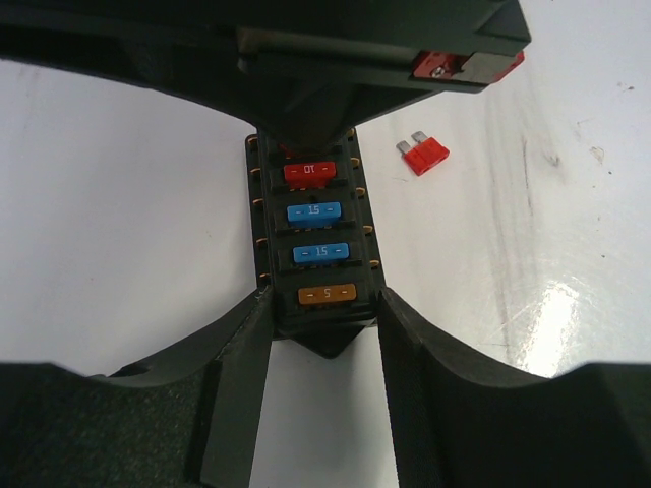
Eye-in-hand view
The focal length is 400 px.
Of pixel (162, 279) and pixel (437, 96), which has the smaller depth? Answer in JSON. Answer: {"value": "pixel (162, 279)"}
